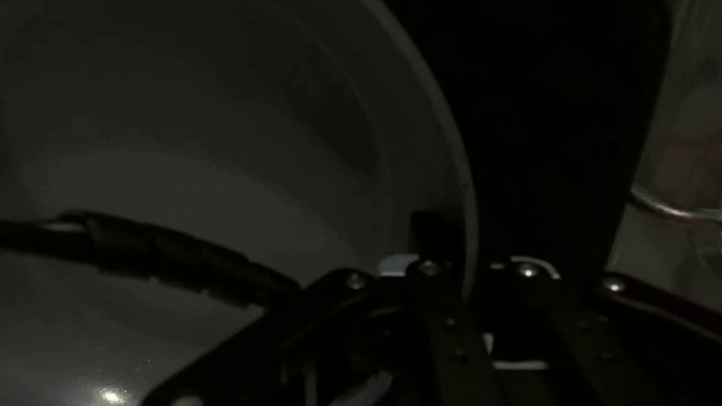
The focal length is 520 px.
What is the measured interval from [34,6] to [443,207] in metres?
0.149

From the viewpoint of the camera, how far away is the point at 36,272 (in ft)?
0.696

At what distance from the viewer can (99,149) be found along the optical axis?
19.6 centimetres

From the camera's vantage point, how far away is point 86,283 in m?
0.217

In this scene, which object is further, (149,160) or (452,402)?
(149,160)

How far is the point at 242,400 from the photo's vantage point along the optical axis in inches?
3.37

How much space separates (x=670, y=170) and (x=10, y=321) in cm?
29.5

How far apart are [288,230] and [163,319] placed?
0.235ft

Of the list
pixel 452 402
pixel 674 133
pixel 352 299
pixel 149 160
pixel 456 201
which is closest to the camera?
pixel 452 402

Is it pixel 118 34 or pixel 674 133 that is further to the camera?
pixel 674 133

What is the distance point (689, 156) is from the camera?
0.239 metres

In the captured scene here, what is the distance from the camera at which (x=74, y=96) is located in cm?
18.7

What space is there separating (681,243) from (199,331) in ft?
0.774

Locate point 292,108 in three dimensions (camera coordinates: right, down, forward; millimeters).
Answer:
(-24, -34, 183)

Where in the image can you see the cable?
(164, 256)

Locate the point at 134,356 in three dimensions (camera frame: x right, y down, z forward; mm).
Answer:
(-98, 66, 222)

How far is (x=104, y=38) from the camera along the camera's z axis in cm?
17.7

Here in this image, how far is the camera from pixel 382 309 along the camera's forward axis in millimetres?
120
